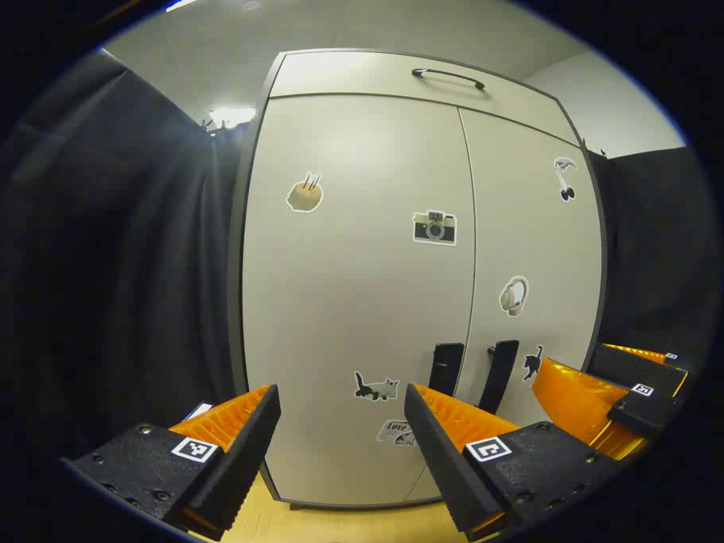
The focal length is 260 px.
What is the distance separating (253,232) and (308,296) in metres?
0.10

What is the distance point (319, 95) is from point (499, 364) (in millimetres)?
428

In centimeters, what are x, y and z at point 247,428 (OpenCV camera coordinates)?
(-5.0, 8.0, 8.5)

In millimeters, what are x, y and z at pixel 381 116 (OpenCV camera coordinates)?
(29, -218, 260)

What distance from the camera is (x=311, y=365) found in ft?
0.82

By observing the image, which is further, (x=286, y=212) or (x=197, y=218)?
(x=197, y=218)

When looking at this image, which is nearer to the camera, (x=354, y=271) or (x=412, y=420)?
(x=412, y=420)

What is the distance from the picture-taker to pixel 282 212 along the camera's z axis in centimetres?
24.8

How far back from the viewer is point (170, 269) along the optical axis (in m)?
0.66

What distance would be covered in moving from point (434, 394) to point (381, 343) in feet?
0.43

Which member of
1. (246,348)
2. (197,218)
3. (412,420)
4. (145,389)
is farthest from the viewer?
(197,218)

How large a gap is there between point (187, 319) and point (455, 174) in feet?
2.87

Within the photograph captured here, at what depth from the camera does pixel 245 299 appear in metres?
0.24

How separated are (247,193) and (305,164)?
2.91 inches

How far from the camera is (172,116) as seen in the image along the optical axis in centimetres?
60.3

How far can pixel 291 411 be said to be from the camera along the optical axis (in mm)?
249

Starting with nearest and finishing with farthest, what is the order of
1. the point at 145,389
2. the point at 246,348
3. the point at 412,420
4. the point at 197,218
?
the point at 412,420, the point at 246,348, the point at 145,389, the point at 197,218

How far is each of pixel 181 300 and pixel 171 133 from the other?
0.74 m

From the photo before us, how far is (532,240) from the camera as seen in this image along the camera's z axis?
27.1 cm

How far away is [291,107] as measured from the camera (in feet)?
0.82

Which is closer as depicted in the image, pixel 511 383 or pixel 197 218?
pixel 511 383

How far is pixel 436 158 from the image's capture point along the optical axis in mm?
262

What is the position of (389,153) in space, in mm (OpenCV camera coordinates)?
(34, -152, 259)
